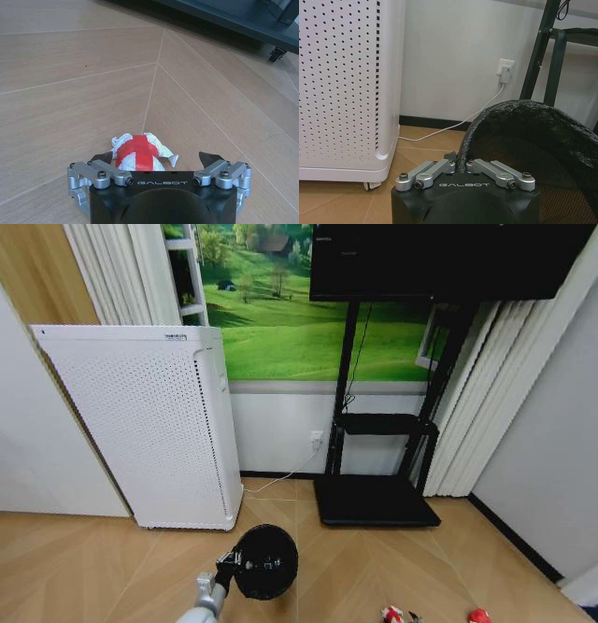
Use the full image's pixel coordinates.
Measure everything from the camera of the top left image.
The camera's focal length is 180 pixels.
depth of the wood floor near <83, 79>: 28.1 centimeters
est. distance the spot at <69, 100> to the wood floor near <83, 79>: 4.8 centimeters
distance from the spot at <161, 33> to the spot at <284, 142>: 36.1 centimeters
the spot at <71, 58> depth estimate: 30.2 centimeters
